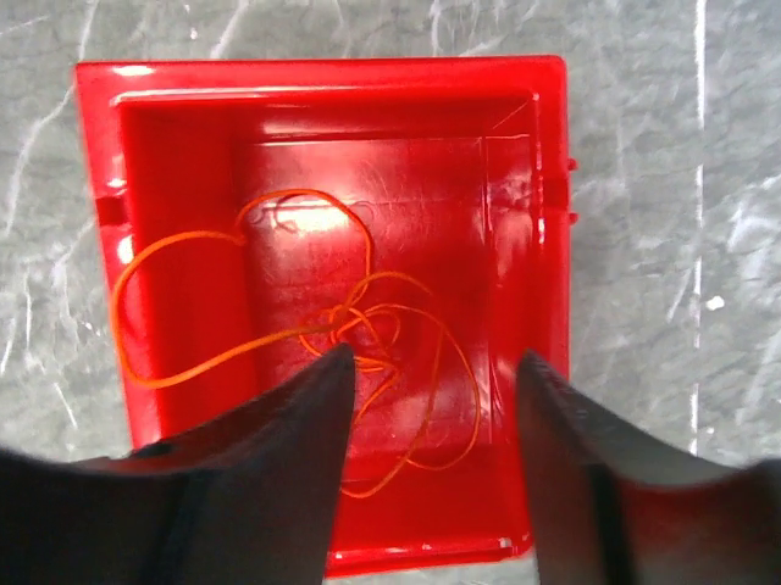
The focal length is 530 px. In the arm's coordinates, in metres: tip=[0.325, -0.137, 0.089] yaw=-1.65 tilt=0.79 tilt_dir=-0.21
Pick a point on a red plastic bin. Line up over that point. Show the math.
Red plastic bin: pixel (438, 157)
Where the gripper would land: (420, 319)
Gap right in the image ~ 0.006 m
Gap up in the image ~ 0.066 m
Image right, in the arm's axes = (cos(yaw), sin(yaw)) = (cos(-1.65), sin(-1.65)) = (-0.079, -0.997)
Image up, in the arm's axes = (-sin(yaw), cos(yaw)) = (0.997, -0.079)
Move = gap right * image right + gap up * image up = 0.006 * (-0.079, -0.997) + 0.066 * (0.997, -0.079) = (0.065, -0.011) m
Goal = tip + move = (0.325, -0.137) + (0.065, -0.011) = (0.390, -0.148) m
Distance to move = sqrt(0.065**2 + (-0.011)**2) = 0.066 m
Lined up before the move (within 0.02 m)? 0.066 >= 0.02, so no
